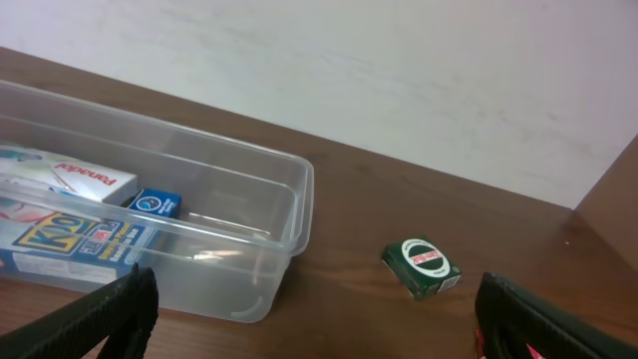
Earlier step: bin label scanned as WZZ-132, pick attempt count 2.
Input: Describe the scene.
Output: A clear plastic bin holding a few colourful packages sits on a brown surface in front of a pale wall. A small green box lies on its own to the right of the bin. Dark gripper fingers show at the lower left and right, with something red partly hidden by the right one.
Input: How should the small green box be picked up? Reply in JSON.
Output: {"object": "small green box", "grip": "close the jaws on two opposite sides", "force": "gentle, to avoid crushing it", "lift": "straight up"}
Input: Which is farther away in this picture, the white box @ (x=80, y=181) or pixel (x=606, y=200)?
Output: Pixel (x=606, y=200).
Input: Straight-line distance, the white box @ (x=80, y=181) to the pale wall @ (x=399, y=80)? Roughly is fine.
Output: 48 cm.
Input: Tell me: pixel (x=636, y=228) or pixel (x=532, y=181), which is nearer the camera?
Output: Pixel (x=636, y=228).
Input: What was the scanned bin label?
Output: The scanned bin label was WZZ-132.
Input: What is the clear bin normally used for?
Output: It is normally used for storing and organising small items.
